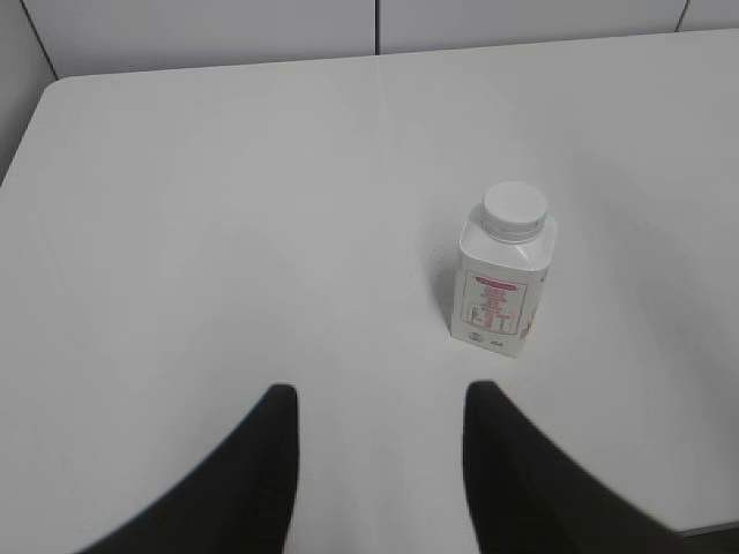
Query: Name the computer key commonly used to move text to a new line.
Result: The Enter key.
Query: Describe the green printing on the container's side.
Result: The printing on the container's side is red or pink, not green.
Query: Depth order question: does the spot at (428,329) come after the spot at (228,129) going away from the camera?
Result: nope
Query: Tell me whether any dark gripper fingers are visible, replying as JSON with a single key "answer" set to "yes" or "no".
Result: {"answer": "yes"}
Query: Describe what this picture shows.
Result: A small white bottle with printing on its side stands on a plain white table, with two dark gripper fingers reaching in from the bottom edge.
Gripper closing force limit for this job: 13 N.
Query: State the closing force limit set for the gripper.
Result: The closing force limit is 13 N.
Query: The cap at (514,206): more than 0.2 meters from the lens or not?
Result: yep
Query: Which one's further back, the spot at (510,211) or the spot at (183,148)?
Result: the spot at (183,148)
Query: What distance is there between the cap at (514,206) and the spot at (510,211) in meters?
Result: around 0.006 meters
